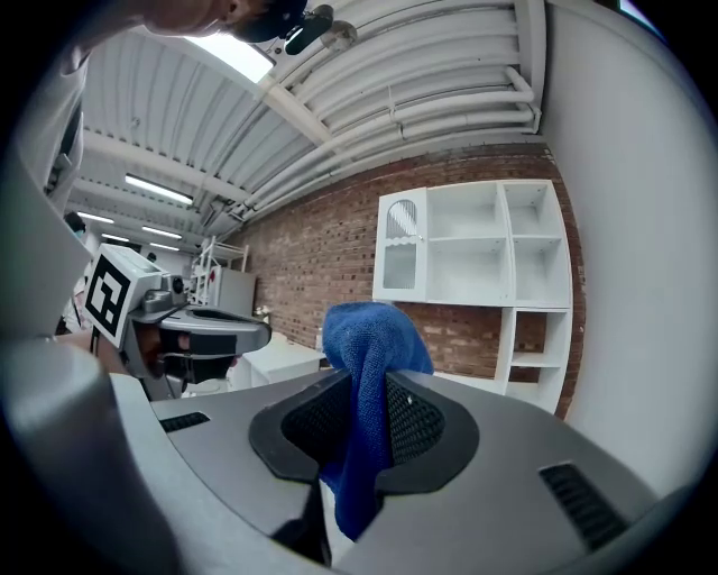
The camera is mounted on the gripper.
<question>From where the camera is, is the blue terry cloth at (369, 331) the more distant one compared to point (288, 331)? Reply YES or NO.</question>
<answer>NO.</answer>
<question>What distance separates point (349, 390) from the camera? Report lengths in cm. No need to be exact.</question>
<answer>10 cm.</answer>
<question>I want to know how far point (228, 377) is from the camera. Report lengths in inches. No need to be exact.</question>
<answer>57 in.</answer>
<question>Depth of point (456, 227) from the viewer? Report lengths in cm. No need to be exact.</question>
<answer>97 cm.</answer>
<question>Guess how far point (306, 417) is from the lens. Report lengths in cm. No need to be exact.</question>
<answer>6 cm.</answer>
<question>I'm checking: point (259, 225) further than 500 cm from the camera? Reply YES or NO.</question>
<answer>NO.</answer>
